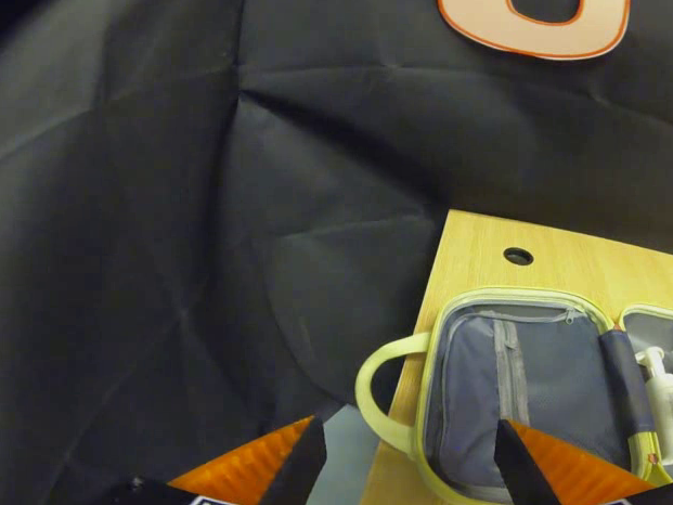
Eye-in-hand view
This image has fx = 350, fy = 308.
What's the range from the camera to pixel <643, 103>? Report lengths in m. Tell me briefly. Its depth is about 0.332m.
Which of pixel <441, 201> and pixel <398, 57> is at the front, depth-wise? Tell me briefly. The nearer one is pixel <398, 57>.
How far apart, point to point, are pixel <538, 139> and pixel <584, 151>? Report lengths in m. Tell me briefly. About 0.087m, straight-line.
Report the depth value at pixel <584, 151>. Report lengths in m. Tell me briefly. It's about 0.459m away.
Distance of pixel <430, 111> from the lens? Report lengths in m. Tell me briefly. About 0.552m from the camera.
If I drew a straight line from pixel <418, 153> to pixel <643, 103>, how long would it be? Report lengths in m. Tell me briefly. I get 0.427m.
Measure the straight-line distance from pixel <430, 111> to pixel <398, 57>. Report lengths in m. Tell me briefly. Estimated: 0.126m.
